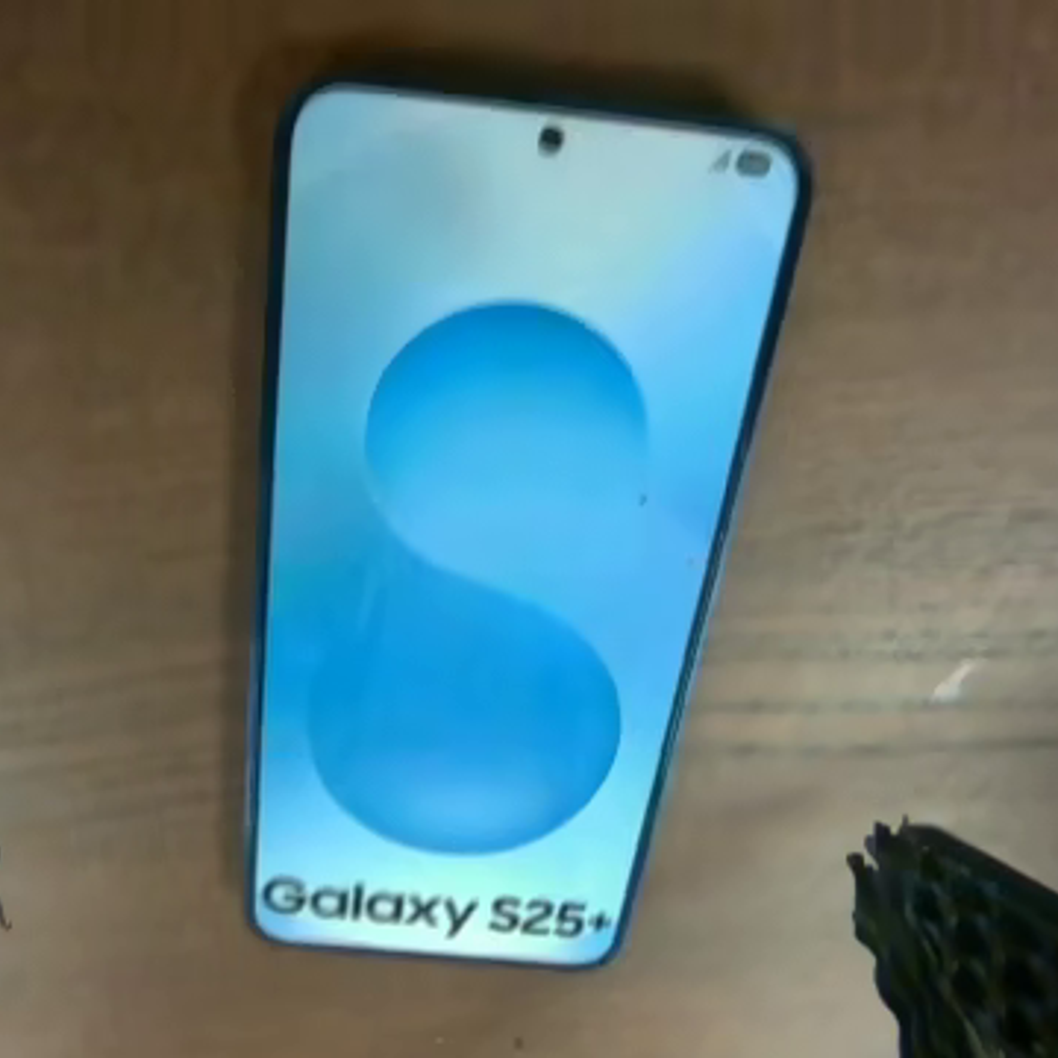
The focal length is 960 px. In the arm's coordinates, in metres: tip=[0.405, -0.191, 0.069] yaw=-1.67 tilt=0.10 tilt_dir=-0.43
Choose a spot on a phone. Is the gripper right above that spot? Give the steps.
Phone: pixel (539, 248)
Going straight down, the gripper lands at: (428, 590)
Offset right in the picture ≈ 0.016 m
Offset up in the picture ≈ 0.055 m
Picture right, in the arm's axes = (cos(yaw), sin(yaw)) = (cos(-1.67), sin(-1.67)) = (-0.099, -0.995)
Picture up, in the arm's axes = (-sin(yaw), cos(yaw)) = (0.995, -0.099)
Move = offset right · picture right + offset up · picture up = 0.016 · (-0.099, -0.995) + 0.055 · (0.995, -0.099) = (0.053, -0.021) m
Target = tip + move = (0.405, -0.191) + (0.053, -0.021) = (0.458, -0.212) m
Length of the move = √(0.053² + (-0.021)²) = 0.057 m
Lined up (within 0.02 m)? 0.057 ≥ 0.02, so no
